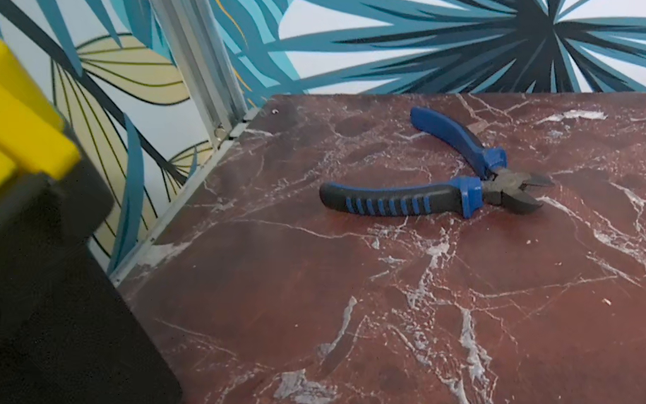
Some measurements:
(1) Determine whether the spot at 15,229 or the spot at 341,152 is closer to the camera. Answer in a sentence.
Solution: That would be the spot at 15,229.
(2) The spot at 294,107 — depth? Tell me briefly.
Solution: Maybe 0.470 m.
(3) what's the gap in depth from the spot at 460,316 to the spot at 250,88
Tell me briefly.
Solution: Looks like 0.280 m.
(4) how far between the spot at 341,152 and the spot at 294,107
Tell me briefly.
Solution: About 0.097 m.
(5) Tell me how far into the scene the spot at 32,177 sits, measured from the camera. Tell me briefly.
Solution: Depth: 0.153 m.
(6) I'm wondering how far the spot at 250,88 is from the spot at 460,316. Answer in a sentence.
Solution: I'd say 0.351 m.
